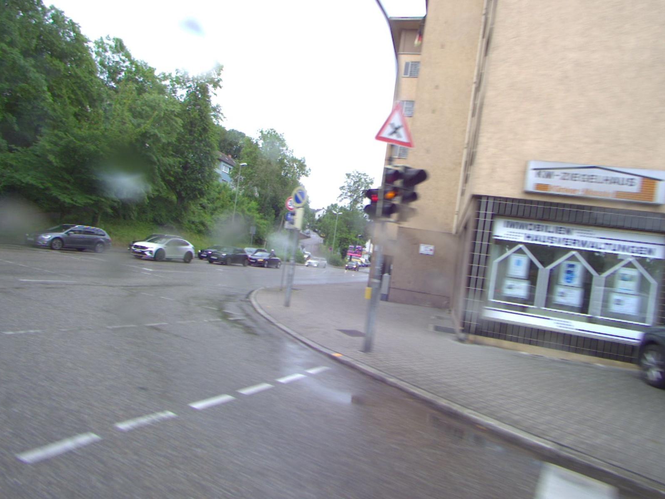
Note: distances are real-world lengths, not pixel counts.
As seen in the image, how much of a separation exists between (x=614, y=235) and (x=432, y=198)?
10.1 m

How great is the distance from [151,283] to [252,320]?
6.65m

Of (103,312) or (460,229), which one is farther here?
(460,229)

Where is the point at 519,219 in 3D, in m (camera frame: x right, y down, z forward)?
(4.21, -0.65, 9.21)

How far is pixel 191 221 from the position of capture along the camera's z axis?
46.1 meters

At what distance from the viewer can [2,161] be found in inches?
1122

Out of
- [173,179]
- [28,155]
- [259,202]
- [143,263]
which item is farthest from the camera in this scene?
[259,202]

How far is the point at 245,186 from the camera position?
74.2m

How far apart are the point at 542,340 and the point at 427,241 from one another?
392 inches

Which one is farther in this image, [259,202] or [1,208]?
[259,202]

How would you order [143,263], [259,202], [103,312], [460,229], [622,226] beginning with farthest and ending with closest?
1. [259,202]
2. [143,263]
3. [460,229]
4. [622,226]
5. [103,312]

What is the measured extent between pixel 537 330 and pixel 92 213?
106ft

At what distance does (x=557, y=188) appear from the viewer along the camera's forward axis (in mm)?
8677

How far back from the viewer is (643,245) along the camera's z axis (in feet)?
28.3

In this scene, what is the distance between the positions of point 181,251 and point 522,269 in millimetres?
21798

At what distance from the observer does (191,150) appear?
41187 mm

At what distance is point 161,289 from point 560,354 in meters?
11.3

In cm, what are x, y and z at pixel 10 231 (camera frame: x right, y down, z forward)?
(-1984, -104, 2543)

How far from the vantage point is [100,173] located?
29.9 m

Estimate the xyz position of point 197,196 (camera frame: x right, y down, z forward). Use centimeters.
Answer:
(-1405, -525, 4279)

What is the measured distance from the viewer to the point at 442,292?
60.0ft

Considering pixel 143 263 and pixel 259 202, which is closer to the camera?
pixel 143 263

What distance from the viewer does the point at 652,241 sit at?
858cm
